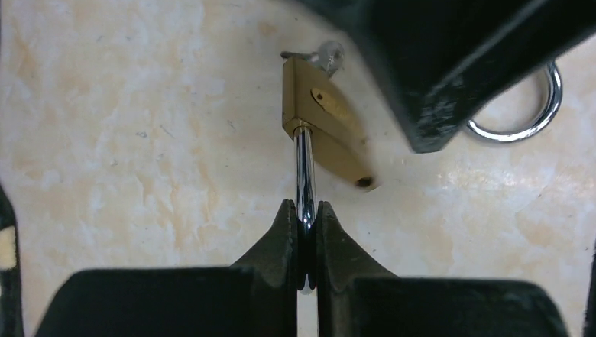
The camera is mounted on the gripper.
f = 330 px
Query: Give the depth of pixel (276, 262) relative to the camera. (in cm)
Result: It's about 8.4 cm away.
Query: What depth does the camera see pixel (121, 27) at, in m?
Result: Looks like 0.271 m.
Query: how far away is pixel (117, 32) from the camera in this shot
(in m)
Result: 0.272 m from the camera.
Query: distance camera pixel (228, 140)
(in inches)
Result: It's about 9.6 in away.
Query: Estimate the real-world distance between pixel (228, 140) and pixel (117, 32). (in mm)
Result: ~136 mm
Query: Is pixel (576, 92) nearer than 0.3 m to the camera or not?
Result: Yes.
